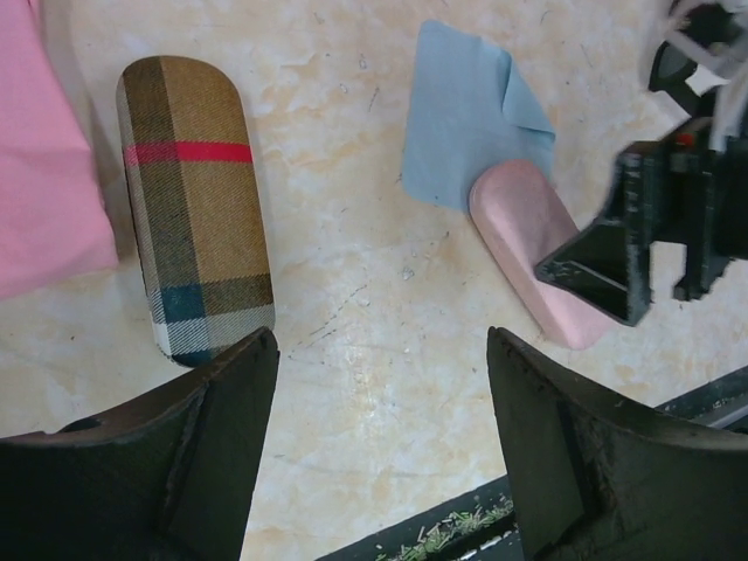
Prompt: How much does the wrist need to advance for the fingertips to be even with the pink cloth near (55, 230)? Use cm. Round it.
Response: That'd be 7 centimeters.

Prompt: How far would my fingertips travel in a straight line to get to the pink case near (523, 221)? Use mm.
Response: Estimated at 207 millimeters.

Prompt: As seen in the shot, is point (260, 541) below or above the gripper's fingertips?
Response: Point (260, 541) appears below the gripper's fingertips in the shot.

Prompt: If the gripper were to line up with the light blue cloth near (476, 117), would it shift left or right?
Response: My answer: right.

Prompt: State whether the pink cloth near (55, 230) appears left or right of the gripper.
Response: Hmm, left.

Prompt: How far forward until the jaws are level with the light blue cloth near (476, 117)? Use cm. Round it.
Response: The light blue cloth near (476, 117): 24 centimeters.

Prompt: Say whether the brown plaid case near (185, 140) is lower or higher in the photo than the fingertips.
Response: The brown plaid case near (185, 140) is higher in the photo.

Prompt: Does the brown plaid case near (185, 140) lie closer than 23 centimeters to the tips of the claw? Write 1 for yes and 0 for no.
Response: 1

